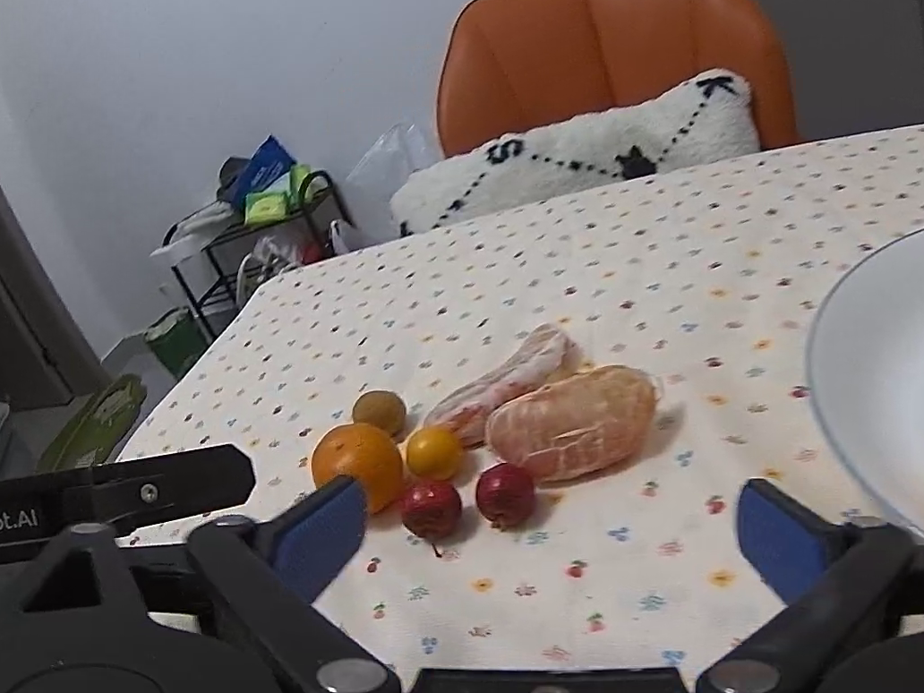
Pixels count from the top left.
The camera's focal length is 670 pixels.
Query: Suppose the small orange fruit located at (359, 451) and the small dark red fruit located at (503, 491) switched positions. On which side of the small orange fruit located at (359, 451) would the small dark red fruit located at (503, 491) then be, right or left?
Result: left
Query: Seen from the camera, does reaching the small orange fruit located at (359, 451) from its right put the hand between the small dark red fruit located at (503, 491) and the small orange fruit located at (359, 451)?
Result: yes
